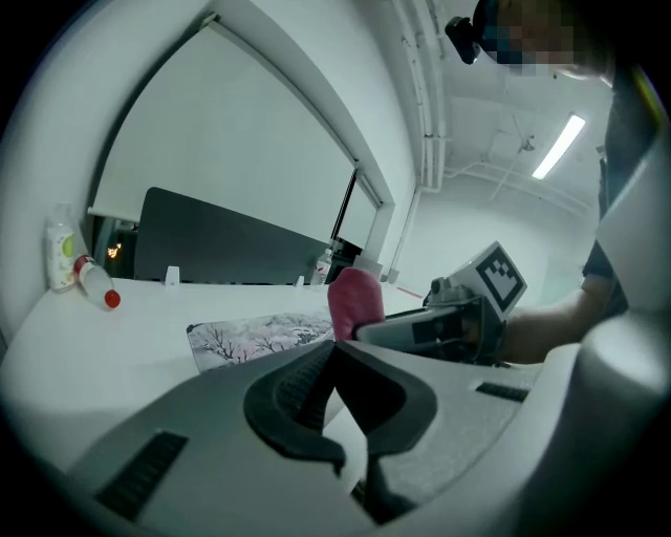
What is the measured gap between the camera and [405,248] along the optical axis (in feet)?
9.454

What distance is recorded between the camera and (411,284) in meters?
2.801

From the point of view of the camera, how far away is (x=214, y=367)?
0.191 meters

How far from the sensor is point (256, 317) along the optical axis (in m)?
0.385

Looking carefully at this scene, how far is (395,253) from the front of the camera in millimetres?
2750

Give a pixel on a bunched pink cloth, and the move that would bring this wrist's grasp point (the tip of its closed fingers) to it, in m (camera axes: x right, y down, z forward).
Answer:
[358, 302], offset (0.015, -0.016, 0.051)

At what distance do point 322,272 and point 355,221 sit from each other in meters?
0.971

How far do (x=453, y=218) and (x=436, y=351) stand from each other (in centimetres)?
337.3

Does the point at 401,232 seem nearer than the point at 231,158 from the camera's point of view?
No

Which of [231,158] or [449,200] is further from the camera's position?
[449,200]

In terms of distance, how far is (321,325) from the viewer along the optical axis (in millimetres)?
472

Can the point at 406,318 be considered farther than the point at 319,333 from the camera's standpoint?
No

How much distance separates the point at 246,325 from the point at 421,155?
291.7cm

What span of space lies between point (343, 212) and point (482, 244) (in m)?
2.815

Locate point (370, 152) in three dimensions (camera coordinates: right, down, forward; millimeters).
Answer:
(266, -866, 1034)

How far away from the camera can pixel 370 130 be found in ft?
3.034

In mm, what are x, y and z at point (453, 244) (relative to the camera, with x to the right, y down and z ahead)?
(2179, -406, 2521)

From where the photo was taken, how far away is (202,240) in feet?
1.210
